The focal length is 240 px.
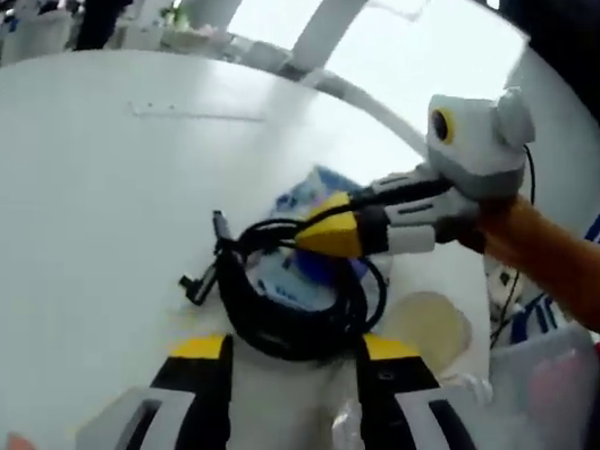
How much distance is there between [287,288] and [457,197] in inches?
5.29

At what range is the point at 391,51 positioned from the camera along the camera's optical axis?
1994 mm

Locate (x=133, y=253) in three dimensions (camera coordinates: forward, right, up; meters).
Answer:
(0.128, -0.107, -0.017)

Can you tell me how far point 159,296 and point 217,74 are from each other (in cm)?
68.3

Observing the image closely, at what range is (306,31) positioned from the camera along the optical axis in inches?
95.31

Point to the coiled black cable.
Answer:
[288,298]

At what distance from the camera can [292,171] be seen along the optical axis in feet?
1.035

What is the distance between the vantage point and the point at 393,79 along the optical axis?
2.095 meters

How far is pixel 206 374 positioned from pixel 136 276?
0.083 metres

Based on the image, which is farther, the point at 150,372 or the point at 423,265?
the point at 423,265

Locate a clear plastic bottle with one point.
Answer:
(346,432)

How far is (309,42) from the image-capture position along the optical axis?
96.71 inches

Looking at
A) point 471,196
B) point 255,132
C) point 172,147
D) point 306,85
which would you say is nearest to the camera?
point 471,196

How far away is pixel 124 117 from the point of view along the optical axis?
0.221 m

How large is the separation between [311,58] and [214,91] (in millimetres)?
2775

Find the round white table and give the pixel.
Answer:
(67, 196)

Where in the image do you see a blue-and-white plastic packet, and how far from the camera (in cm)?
(305, 266), 18.7 cm

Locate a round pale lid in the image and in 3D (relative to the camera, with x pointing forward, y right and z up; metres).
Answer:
(427, 327), at (0.144, 0.092, -0.072)

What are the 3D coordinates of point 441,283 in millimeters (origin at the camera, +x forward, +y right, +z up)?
(316, 219, -88)

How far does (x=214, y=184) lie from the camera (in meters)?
0.218

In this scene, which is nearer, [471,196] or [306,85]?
[471,196]

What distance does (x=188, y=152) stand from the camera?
0.234 metres
